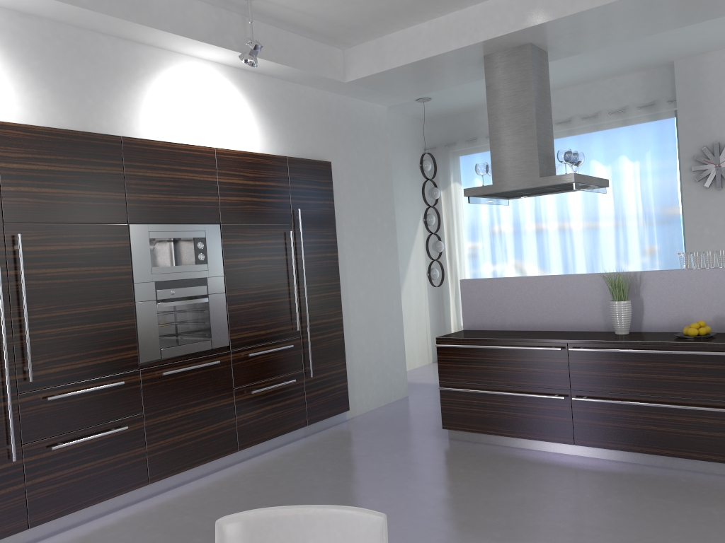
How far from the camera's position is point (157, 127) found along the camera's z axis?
4575mm

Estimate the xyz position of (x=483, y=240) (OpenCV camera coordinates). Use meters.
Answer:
(1.66, -0.43, 8.65)

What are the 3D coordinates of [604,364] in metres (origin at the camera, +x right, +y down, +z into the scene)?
(1.68, 0.65, 4.35)

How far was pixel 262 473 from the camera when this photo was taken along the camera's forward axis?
4687 mm

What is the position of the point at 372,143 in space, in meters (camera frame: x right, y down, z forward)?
(0.10, -1.35, 6.64)

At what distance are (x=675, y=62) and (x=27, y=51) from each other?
6432 mm

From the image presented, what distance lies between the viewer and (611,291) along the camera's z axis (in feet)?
15.1

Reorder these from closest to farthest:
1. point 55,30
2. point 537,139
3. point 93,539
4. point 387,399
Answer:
point 93,539, point 55,30, point 537,139, point 387,399

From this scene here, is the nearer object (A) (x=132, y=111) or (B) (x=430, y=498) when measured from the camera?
(B) (x=430, y=498)

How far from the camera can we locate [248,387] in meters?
5.06

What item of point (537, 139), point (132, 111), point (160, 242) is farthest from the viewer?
point (537, 139)

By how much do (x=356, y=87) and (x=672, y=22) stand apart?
2732 millimetres

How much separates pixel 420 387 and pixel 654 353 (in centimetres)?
355

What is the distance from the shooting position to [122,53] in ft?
14.4

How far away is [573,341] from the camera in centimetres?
448

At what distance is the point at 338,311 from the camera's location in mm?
5979

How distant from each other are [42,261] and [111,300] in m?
0.51

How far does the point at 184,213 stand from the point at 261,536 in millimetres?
3219

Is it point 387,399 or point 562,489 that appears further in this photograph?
point 387,399

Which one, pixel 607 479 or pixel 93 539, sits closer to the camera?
pixel 93 539

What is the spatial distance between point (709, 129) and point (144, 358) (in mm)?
6214

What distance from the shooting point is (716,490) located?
3.76 metres

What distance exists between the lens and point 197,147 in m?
4.78
